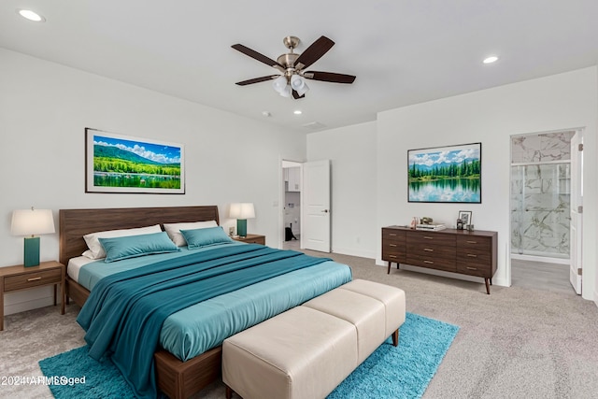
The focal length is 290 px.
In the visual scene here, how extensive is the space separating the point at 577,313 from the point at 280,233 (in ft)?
14.5

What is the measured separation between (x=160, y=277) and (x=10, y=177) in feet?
6.96

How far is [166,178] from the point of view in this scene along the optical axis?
4258 millimetres

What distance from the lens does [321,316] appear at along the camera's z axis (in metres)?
1.97

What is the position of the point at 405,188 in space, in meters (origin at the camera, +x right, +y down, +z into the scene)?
(1.78, -0.19, 4.82)

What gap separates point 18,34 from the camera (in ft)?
8.82

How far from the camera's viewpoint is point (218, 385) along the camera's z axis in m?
1.95

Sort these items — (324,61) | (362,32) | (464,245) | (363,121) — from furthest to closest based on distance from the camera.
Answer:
(363,121) > (464,245) > (324,61) > (362,32)

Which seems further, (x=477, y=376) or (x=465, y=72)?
(x=465, y=72)

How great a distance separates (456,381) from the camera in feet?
6.42

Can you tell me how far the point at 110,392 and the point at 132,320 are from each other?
1.42 feet

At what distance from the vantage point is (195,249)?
3.71 meters

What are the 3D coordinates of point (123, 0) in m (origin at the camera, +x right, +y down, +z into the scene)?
(-1.33, -1.51, 2.20)

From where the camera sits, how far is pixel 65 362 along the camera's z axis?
2.16 meters

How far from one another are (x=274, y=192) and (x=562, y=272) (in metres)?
5.04

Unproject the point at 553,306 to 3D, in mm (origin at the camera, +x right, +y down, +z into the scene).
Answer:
(2851, 1193, 3238)

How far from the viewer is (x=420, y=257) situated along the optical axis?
4.16 metres

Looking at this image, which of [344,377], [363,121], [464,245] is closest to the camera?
[344,377]

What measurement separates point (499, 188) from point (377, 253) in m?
2.14

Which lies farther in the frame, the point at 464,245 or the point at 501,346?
the point at 464,245

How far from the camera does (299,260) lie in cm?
309

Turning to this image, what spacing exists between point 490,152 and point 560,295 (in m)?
1.97

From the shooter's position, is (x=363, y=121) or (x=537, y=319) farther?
(x=363, y=121)
